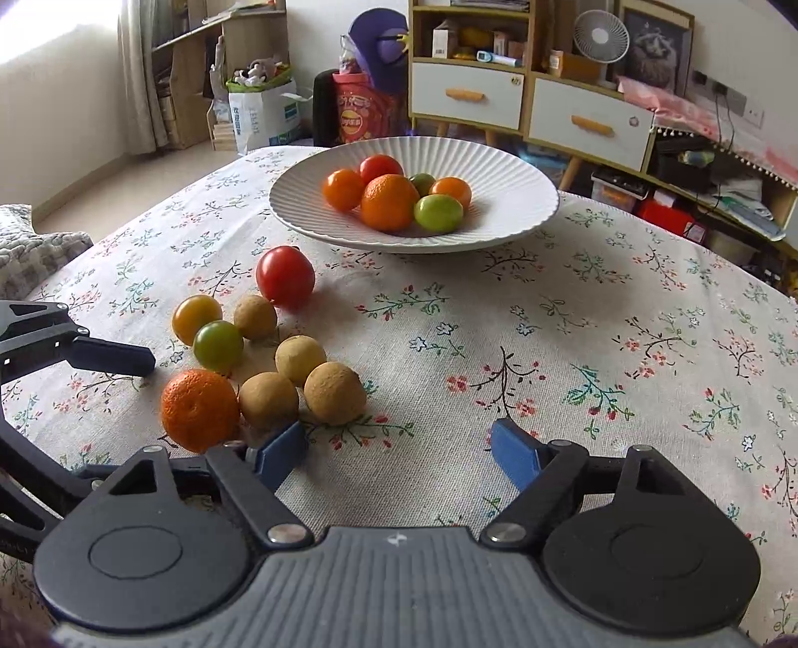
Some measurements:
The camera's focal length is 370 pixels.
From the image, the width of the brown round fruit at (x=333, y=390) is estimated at 2.4 centimetres.
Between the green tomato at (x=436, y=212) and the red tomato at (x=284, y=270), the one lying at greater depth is the green tomato.
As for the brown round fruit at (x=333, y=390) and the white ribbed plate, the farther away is the white ribbed plate.
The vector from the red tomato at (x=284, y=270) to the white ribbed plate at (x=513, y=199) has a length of 17.1 centimetres.
